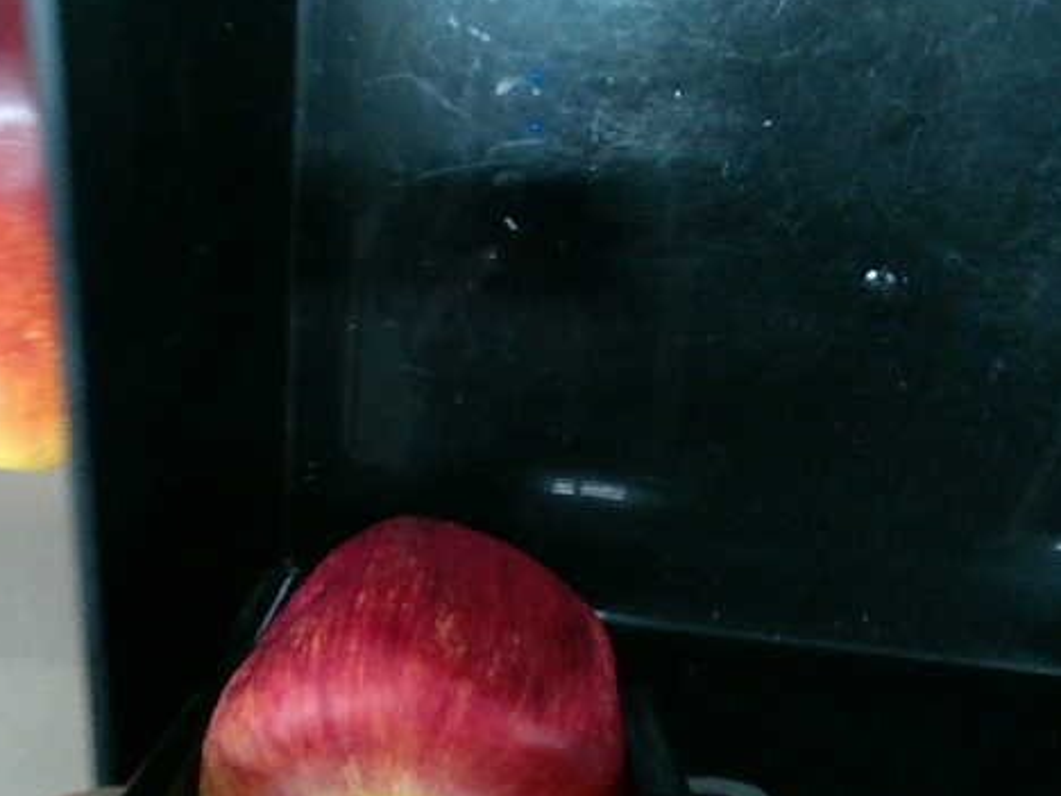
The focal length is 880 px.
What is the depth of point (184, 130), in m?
0.155
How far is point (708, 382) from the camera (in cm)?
23.0
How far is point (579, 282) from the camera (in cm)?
22.3
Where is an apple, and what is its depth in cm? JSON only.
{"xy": [413, 758], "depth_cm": 11.1}
